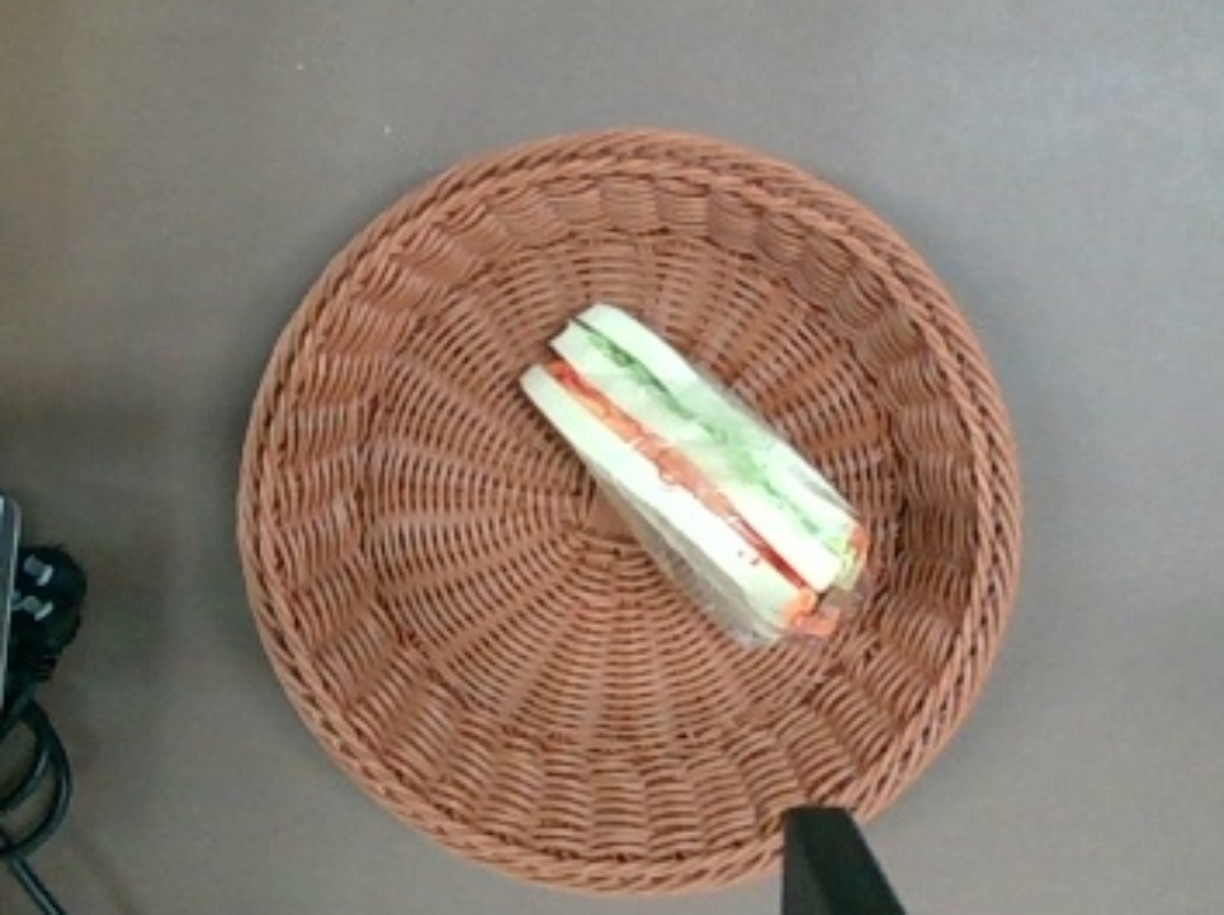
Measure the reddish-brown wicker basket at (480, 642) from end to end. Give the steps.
Real span ≈ 29.1 cm
Edges: (240, 511), (1017, 511)
Apparent span = 1017 − 240 = 777 px
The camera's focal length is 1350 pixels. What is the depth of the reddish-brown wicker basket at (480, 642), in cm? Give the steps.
Depth = focal length × real span ÷ apparent span = 1350 × 29.1 ÷ 777 = 50.6 cm
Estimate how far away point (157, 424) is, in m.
0.57
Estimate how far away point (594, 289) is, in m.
0.54
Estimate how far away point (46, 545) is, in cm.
57.9
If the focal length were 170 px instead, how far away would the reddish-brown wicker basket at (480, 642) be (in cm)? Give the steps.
Depth = focal length × real span ÷ apparent span = 170 × 29.1 ÷ 777 = 6.4 cm
